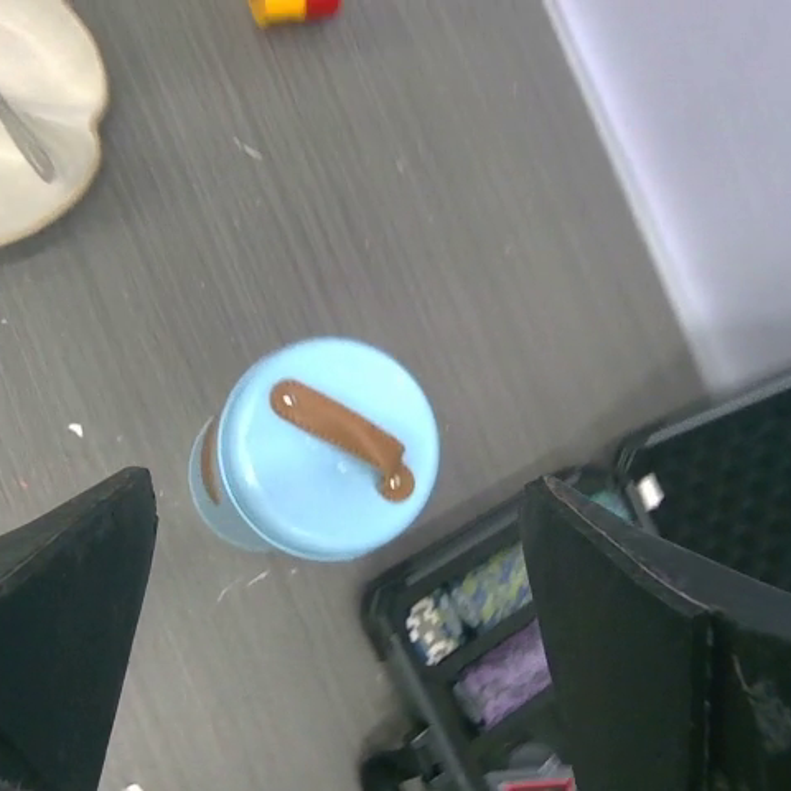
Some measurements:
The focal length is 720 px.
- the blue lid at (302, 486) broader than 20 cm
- no
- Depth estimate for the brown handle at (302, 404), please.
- 33.5 cm, roughly.
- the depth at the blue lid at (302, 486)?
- About 33.2 cm from the camera.
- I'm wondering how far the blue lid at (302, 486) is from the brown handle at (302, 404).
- I'd say 3.8 cm.
